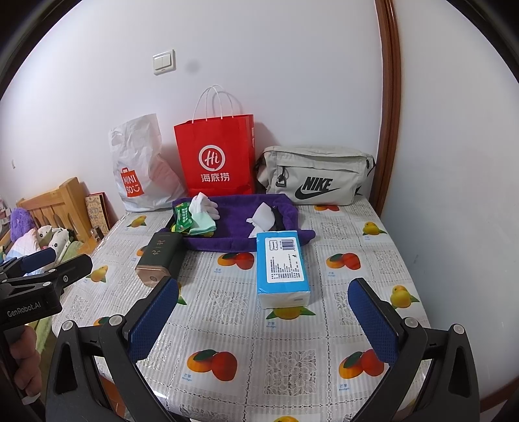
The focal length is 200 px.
Which way should the wrist camera pan, right or left, to bring the dark green box at (159, 256) to the middle of the image?
a. right
b. left
b.
Suppose the blue tissue pack and the green packet at (182, 217) swapped positions. From the camera's view, which side of the blue tissue pack would the green packet at (182, 217) sit on, left or right?
a. left
b. right
b.
